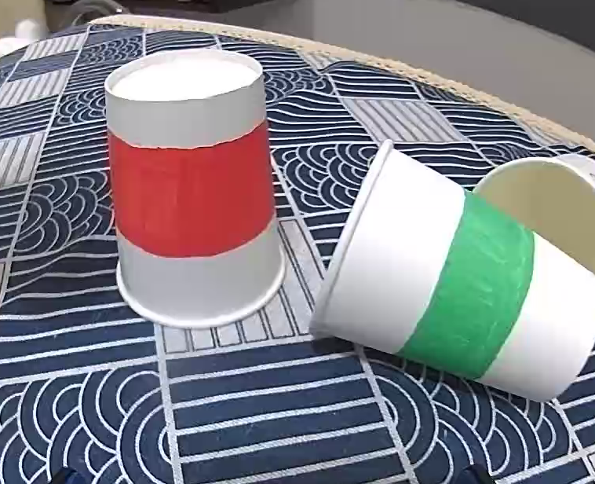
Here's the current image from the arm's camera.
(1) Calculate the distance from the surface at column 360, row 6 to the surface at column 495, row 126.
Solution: 78.5 cm
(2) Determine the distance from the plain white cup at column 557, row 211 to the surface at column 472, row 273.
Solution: 6.4 cm
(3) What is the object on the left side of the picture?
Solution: An upside-down paper cup
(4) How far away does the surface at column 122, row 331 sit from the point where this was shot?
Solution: 17.9 cm
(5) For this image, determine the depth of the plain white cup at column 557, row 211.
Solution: 17.0 cm
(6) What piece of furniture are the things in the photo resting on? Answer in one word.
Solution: Table
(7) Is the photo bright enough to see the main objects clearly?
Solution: Yes, it's well lit
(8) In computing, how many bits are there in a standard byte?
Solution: Eight bits
